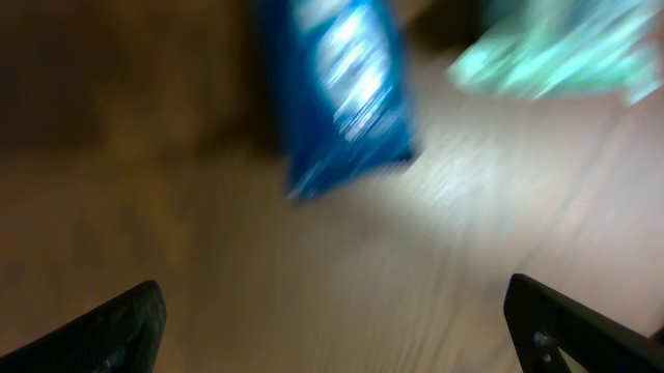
distance from pixel (x=62, y=219) to the blue packet near (x=348, y=94):
13.4 cm
nearer item, the blue packet near (x=348, y=94) vs pixel (x=227, y=208):
the blue packet near (x=348, y=94)
pixel (x=339, y=296) z distance from camera:
19.3 cm
further back: pixel (x=62, y=219) or pixel (x=463, y=289):
pixel (x=463, y=289)
pixel (x=334, y=217) depth estimate:
17.5 cm
lens-to-pixel (x=495, y=206) distance:
19.8 cm
